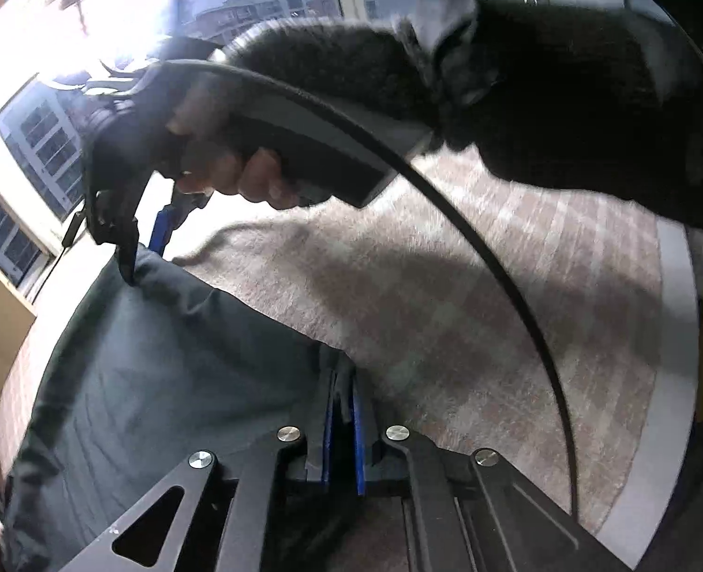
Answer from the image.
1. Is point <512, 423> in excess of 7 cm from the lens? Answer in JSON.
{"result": true}
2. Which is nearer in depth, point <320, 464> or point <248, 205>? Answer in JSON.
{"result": "point <320, 464>"}
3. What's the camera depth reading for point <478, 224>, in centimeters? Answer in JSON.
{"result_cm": 22.1}
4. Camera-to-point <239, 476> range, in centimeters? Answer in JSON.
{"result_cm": 5.9}
